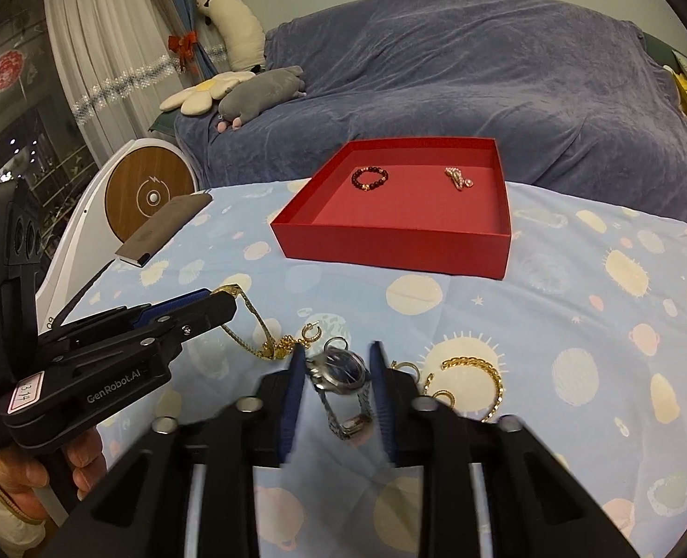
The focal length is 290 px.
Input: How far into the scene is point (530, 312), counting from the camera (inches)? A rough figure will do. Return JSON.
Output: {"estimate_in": 8}
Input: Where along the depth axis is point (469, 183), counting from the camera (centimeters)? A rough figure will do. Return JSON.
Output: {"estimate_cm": 34}
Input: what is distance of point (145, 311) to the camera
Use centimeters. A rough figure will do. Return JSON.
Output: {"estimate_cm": 15}
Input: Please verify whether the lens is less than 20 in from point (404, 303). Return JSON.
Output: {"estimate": true}
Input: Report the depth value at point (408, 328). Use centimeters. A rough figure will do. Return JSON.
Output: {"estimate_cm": 23}
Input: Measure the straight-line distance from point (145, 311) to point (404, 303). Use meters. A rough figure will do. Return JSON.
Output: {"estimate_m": 0.20}
